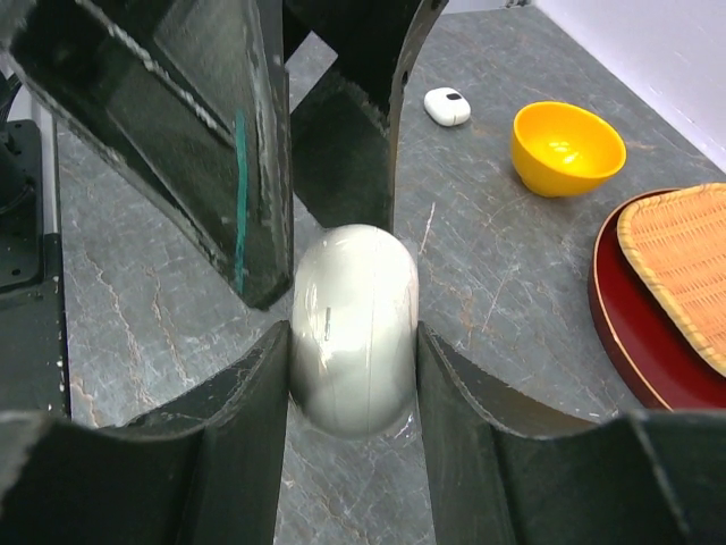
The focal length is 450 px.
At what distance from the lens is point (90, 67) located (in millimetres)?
104

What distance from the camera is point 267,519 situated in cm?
10.3

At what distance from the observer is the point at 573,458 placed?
4.4cm

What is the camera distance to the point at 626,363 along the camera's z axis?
339 millimetres

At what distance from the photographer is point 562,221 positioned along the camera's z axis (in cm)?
44.7

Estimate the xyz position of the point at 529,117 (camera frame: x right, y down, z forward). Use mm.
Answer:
(173, -160, 452)

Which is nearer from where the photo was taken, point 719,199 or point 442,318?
point 442,318

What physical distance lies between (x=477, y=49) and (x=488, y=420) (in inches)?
26.05

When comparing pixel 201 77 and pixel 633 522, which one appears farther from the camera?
pixel 201 77

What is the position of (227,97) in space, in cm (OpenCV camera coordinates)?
(-2.9, -3.8, 9.5)

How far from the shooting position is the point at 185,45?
3.82 inches

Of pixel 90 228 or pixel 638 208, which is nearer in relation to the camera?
pixel 90 228

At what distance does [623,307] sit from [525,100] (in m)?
0.31

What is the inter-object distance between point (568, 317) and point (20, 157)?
518 millimetres

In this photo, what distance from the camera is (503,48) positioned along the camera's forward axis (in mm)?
631

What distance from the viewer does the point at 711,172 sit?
20.49 inches

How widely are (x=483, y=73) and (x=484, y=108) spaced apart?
79 millimetres
